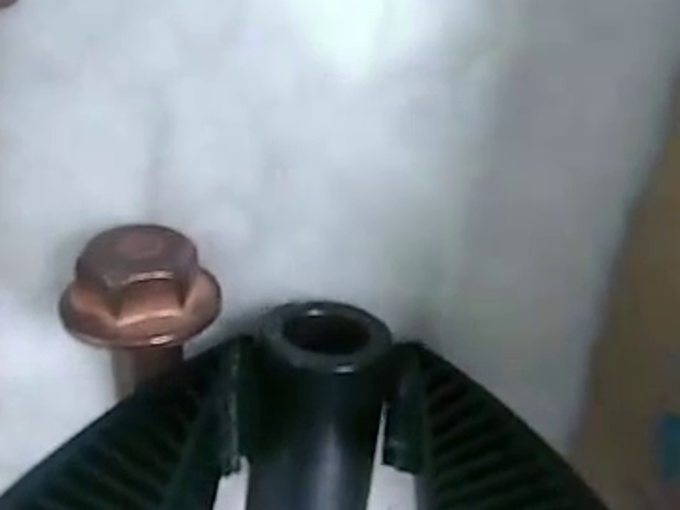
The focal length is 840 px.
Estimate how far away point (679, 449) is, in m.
0.087
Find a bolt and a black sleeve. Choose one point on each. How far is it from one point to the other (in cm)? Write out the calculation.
Bolt: at (141, 292), depth: about 10.0 cm
Black sleeve: at (324, 439), depth: about 10.8 cm
Offset across the image: about 2.9 cm
Depth offset = 10.8 - 10.0 = 0.8 cm
Straight-line distance = sqrt(offset across the image^2 + depth offset^2) = sqrt(2.9^2 + 0.8^2) = 3.0 cm
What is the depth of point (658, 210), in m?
0.097
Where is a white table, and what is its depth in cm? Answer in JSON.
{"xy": [312, 4], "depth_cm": 9.4}
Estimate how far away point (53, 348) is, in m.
0.113
